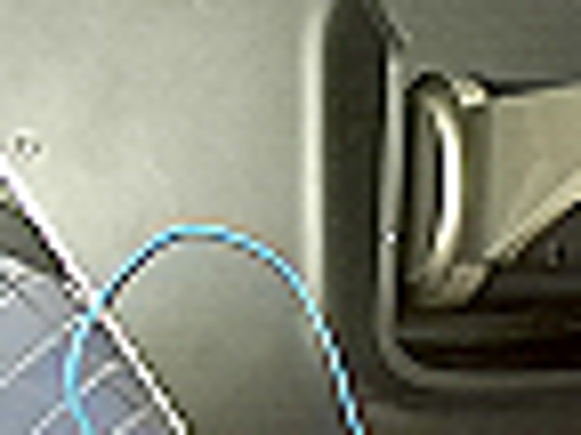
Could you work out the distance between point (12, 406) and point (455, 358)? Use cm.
43.5 cm
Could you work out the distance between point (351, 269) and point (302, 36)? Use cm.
13.1 cm
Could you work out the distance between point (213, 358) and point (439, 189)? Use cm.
14.6 cm
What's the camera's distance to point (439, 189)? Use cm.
34.5 cm
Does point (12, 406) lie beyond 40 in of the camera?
Nope
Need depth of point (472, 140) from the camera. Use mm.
327 mm
